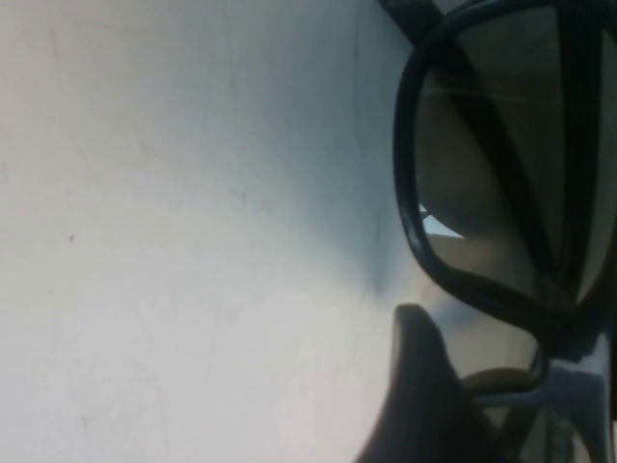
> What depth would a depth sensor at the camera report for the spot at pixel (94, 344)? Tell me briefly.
About 5.8 inches from the camera.
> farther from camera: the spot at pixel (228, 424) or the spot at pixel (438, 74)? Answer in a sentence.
I think the spot at pixel (228, 424).
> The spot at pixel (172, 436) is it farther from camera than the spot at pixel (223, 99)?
yes
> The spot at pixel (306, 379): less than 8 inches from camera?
yes
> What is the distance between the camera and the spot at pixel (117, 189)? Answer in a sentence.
The depth is 5.3 inches.
